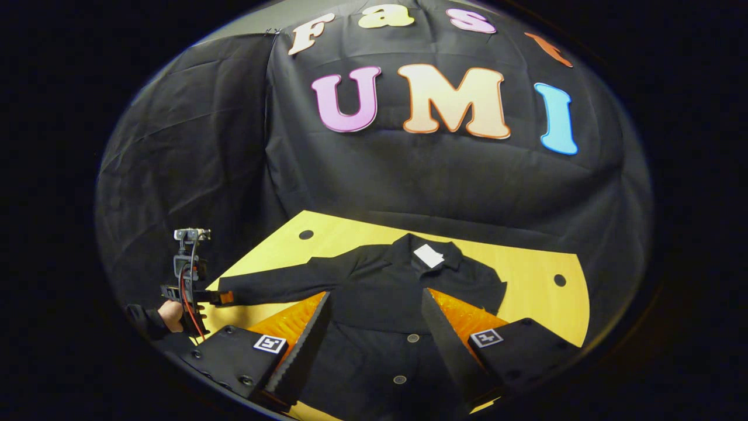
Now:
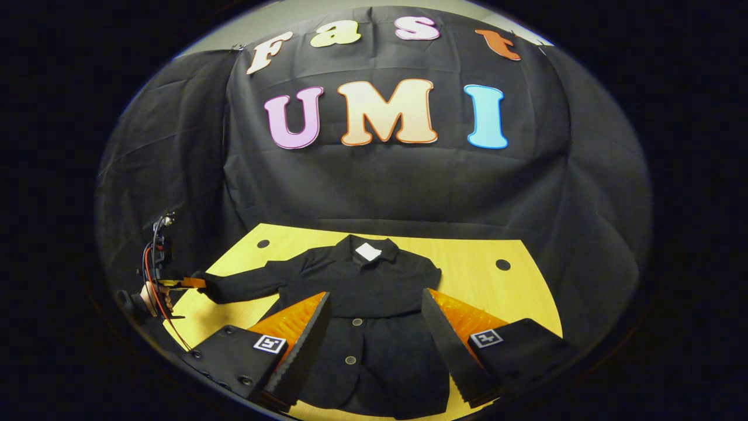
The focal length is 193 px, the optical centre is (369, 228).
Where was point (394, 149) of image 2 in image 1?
[461, 141]
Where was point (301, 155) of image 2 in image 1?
[354, 140]
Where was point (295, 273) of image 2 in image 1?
[345, 275]
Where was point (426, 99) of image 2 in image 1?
[497, 90]
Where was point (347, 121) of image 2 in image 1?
[410, 106]
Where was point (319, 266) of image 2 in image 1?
[372, 268]
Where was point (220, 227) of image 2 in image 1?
[258, 211]
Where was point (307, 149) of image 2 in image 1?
[362, 134]
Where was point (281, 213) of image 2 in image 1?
[327, 201]
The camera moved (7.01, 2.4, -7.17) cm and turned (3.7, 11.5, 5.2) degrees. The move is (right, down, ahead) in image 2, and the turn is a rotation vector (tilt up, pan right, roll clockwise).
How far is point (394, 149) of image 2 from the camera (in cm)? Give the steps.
Match in image 1: (461, 141)
Lens distortion: too large to triangulate
Depth ≈ 67.1 cm
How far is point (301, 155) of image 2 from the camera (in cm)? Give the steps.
Match in image 1: (354, 140)
Lens distortion: too large to triangulate
Depth ≈ 74.4 cm
